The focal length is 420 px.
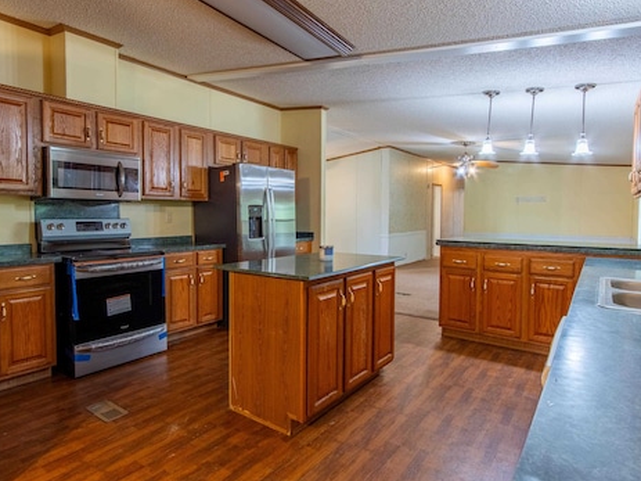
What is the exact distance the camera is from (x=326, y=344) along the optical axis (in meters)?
2.47

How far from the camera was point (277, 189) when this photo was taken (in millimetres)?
4578

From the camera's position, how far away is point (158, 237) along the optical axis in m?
4.16

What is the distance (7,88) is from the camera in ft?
9.15

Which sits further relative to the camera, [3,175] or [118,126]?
[118,126]

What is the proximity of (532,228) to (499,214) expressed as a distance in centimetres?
83

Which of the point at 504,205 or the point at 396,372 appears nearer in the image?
the point at 396,372

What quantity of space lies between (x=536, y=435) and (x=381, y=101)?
15.5 feet

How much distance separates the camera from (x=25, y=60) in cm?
308

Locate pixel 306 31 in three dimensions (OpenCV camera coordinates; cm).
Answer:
(-10, -148, 293)

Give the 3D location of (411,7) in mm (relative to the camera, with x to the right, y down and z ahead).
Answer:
(595, -1523, 2717)

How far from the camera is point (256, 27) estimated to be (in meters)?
2.84

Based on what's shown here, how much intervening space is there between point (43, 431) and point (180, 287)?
5.45ft

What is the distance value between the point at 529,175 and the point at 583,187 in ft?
3.96

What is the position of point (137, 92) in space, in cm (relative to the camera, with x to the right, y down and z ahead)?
(-171, -138, 383)

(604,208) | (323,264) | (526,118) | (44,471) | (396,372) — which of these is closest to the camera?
(44,471)

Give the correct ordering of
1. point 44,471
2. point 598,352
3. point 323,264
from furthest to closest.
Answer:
point 323,264
point 44,471
point 598,352

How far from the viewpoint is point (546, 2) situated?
262 cm

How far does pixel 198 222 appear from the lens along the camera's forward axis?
445 centimetres

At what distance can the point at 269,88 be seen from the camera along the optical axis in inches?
180

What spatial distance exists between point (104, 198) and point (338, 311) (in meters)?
2.14

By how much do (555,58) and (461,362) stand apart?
2.68 meters

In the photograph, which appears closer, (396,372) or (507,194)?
(396,372)
